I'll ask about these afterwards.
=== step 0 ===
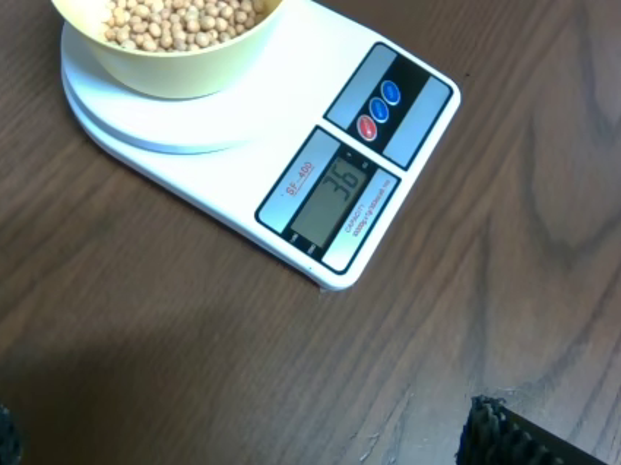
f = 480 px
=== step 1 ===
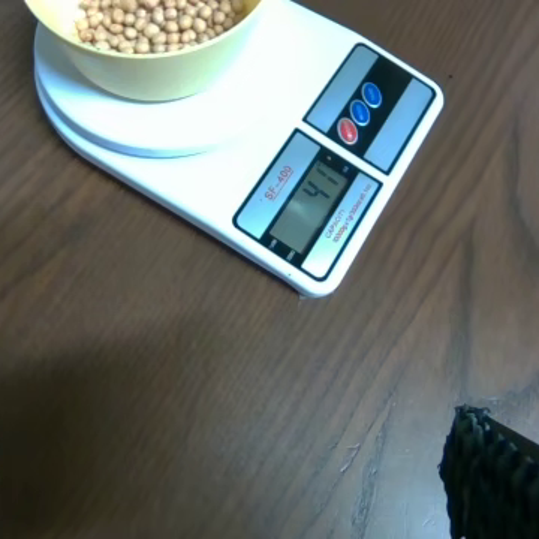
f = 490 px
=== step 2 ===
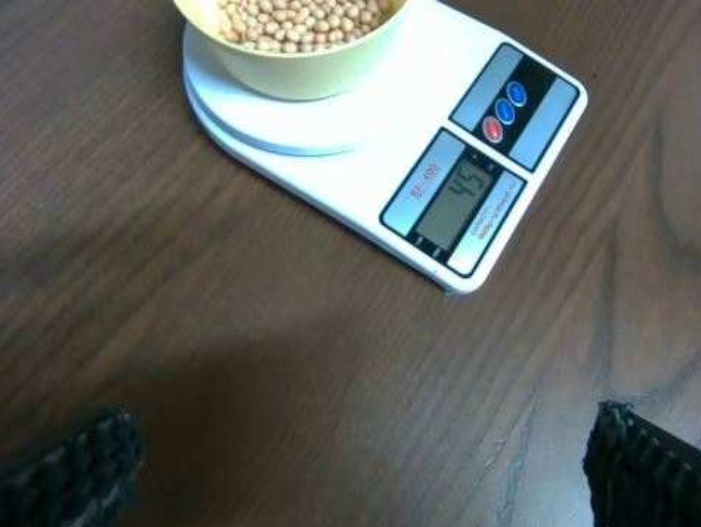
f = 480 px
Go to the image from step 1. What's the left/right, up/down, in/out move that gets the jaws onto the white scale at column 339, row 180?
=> Approximately 6.2 centimetres to the right, 0.2 centimetres up and 18.0 centimetres forward.
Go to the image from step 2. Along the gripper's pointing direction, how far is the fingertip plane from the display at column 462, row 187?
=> 17.4 centimetres from the fingertips.
